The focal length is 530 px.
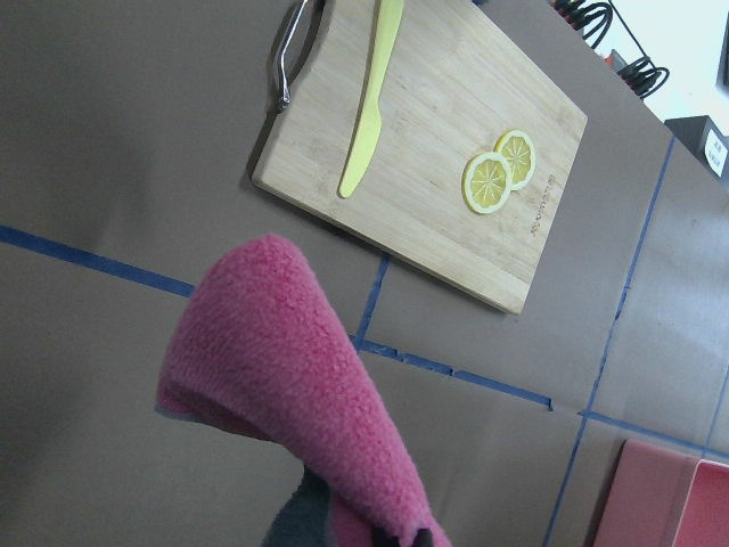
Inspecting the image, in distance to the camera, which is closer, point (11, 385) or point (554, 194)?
point (11, 385)

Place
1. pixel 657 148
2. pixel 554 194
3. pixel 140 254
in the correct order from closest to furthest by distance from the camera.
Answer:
pixel 140 254, pixel 554 194, pixel 657 148

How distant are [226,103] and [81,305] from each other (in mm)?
172

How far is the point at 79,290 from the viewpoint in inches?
13.63

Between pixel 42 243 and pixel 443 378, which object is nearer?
pixel 42 243

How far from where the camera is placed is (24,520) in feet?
1.130

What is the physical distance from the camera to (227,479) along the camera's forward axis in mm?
422

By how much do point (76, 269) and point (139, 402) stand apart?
0.340 feet

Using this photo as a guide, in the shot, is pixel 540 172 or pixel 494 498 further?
pixel 494 498

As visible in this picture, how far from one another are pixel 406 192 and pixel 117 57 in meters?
0.242

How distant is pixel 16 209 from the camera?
1.054 ft

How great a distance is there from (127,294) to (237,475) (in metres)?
0.172

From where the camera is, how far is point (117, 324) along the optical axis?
0.362m

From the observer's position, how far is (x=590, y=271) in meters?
0.665

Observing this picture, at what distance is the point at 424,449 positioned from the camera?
54.1 cm

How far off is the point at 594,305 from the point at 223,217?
49.7cm

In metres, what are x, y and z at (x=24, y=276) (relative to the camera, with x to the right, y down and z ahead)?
(-0.211, 0.000, 0.328)

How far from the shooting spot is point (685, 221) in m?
0.786

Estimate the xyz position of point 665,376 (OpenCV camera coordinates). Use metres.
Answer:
(0.462, 0.154, 0.813)

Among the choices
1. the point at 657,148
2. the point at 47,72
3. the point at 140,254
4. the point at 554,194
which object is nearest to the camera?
the point at 47,72

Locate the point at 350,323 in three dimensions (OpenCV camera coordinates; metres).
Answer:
(-0.013, 0.041, 0.470)

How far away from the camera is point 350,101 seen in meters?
0.424

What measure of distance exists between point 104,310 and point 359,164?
8.67 inches
